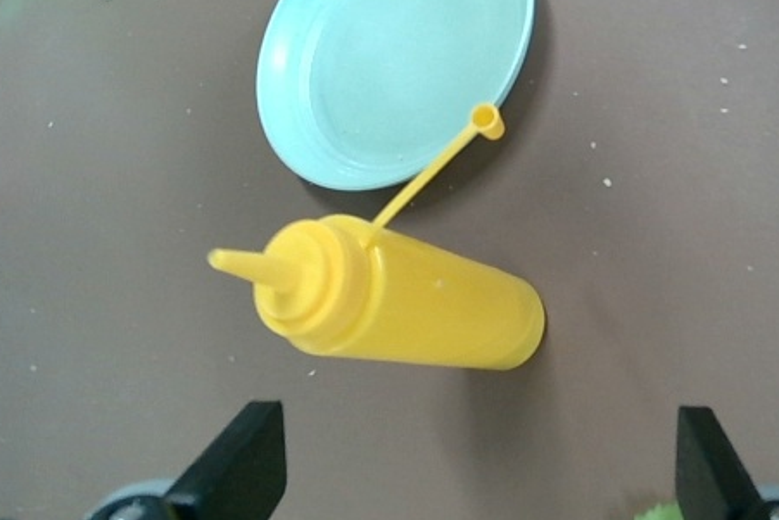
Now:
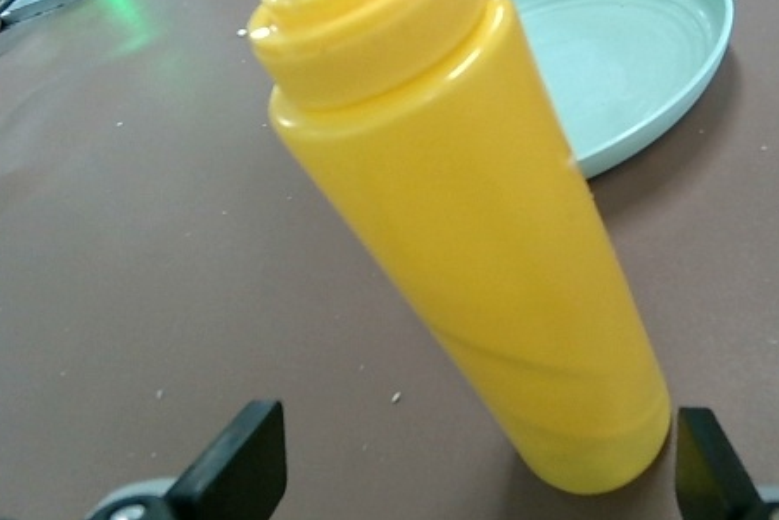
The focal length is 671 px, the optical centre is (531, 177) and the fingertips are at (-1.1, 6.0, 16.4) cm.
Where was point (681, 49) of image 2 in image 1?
out of view
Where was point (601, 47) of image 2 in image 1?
out of view
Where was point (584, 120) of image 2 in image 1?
[445, 85]
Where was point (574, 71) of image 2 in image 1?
[423, 30]
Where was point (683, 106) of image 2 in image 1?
[515, 74]
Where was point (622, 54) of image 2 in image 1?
[455, 2]
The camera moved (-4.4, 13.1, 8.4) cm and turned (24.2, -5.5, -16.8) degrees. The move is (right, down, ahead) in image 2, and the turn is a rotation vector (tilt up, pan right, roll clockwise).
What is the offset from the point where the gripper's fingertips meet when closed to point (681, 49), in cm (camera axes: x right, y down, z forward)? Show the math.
Match in image 1: out of view, so can't triangulate
Estimated depth ≈ 31.5 cm
Right of the camera = (x - centre x) * depth / focal length = (681 - 531) * 31.5 / 671 = 7.0 cm
Down from the camera = (y - centre y) * depth / focal length = (49 - 177) * 31.5 / 671 = -6.0 cm
From the fingertips = (right, down, depth) - fingertips = (7.0, -6.0, 31.5) - (-1.1, 6.0, 16.4) = (8.1, -12.0, 15.1) cm
Would the fingertips close on that exact spot? no
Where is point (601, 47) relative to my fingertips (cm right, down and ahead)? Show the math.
Match in image 1: out of view, so can't triangulate
Estimated depth ≈ 34.7 cm
Right of the camera = (x - centre x) * depth / focal length = (601 - 531) * 34.7 / 671 = 3.6 cm
Down from the camera = (y - centre y) * depth / focal length = (47 - 177) * 34.7 / 671 = -6.7 cm
From the fingertips = (right, down, depth) - fingertips = (3.6, -6.7, 34.7) - (-1.1, 6.0, 16.4) = (4.7, -12.7, 18.3) cm
Would the fingertips close on that exact spot? no
